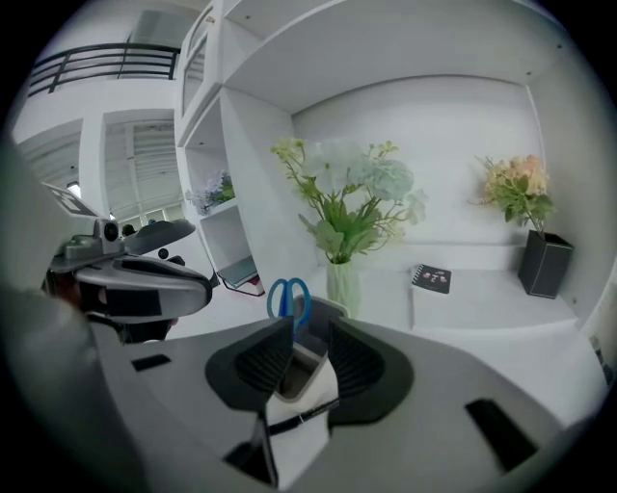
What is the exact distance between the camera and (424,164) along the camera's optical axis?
26.3cm

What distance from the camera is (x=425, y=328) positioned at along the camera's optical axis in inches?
7.15

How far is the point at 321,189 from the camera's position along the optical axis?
0.424 ft

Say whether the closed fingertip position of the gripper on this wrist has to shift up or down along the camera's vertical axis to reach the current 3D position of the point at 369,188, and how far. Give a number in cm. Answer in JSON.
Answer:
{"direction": "up", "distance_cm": 10.5}

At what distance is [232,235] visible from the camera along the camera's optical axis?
49.5 centimetres

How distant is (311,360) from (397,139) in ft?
1.502

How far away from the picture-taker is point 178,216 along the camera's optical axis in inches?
149.20

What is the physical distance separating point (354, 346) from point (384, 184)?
0.122 metres

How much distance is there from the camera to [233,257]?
1.636 ft

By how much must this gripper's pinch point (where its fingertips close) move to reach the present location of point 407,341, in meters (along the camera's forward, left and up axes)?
(-0.046, -0.058, 0.002)

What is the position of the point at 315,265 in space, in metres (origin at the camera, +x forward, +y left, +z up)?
(0.495, -0.016, -0.067)

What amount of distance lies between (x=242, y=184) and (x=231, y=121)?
133 mm

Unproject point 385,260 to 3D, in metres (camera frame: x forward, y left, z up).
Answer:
(0.379, -0.206, -0.041)

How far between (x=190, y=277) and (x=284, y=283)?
0.387 ft

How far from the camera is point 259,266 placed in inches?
11.92

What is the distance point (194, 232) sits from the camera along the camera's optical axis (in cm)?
71.1

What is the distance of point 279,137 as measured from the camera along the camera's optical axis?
0.325 m

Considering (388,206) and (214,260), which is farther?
(214,260)

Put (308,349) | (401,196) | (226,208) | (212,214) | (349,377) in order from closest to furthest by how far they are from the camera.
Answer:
(349,377) → (401,196) → (308,349) → (226,208) → (212,214)

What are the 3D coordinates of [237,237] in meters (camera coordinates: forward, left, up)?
(0.511, 0.275, 0.032)

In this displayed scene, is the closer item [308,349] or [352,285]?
[308,349]

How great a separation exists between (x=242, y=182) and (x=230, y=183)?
141mm

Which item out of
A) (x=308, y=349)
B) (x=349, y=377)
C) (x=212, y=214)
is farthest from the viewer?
(x=212, y=214)

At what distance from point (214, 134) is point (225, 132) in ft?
0.643

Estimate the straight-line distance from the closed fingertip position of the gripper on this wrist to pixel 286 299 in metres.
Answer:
0.079

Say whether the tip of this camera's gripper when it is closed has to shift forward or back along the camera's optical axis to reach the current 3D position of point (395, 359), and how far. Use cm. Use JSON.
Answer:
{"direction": "back", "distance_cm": 5.9}

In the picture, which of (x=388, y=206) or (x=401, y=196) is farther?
(x=388, y=206)
